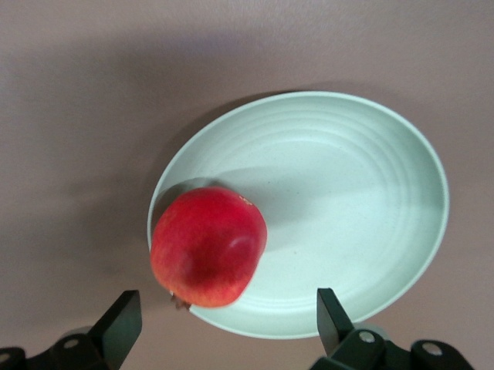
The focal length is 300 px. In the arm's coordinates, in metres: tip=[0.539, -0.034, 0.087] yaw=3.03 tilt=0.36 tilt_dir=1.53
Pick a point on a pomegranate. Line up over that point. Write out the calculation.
Pomegranate: at (208, 243)
Spot straight below the gripper: (229, 272)
Error right in the picture ≈ -0.011 m
Error up in the picture ≈ 0.020 m
Picture right, in the arm's axes = (cos(yaw), sin(yaw)) = (cos(3.03), sin(3.03)) = (-0.994, 0.111)
Picture up, in the arm's axes = (-sin(yaw), cos(yaw)) = (-0.111, -0.994)
Move = error right * picture right + error up * picture up = -0.011 * (-0.994, 0.111) + 0.020 * (-0.111, -0.994) = (0.009, -0.021) m
Goal = tip + move = (0.539, -0.034) + (0.009, -0.021) = (0.548, -0.055) m
Length of the move = sqrt(0.009^2 + (-0.021)^2) = 0.023 m
Lined up to begin with (within 0.02 m)? 0.023 >= 0.02, so no
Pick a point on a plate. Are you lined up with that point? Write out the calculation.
Plate: at (345, 181)
Spot straight below the gripper: (229, 272)
Error right in the picture ≈ 0.088 m
Error up in the picture ≈ 0.027 m
Picture right, in the arm's axes = (cos(yaw), sin(yaw)) = (cos(3.03), sin(3.03)) = (-0.994, 0.111)
Picture up, in the arm's axes = (-sin(yaw), cos(yaw)) = (-0.111, -0.994)
Move = error right * picture right + error up * picture up = 0.088 * (-0.994, 0.111) + 0.027 * (-0.111, -0.994) = (-0.090, -0.017) m
Goal = tip + move = (0.539, -0.034) + (-0.090, -0.017) = (0.449, -0.051) m
Length of the move = sqrt((-0.090)^2 + (-0.017)^2) = 0.092 m
Lined up (within 0.02 m)? 0.092 >= 0.02, so no
